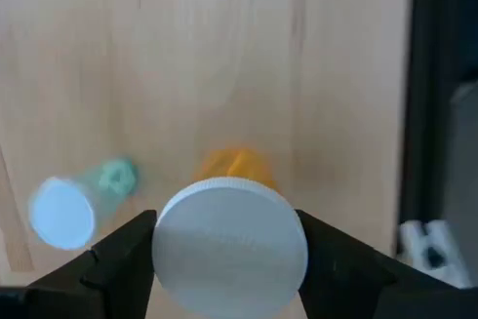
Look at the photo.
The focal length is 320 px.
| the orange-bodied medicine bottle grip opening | 0.044m |
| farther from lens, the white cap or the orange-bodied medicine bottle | The white cap |
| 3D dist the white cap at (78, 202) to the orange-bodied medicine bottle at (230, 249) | 0.060m |
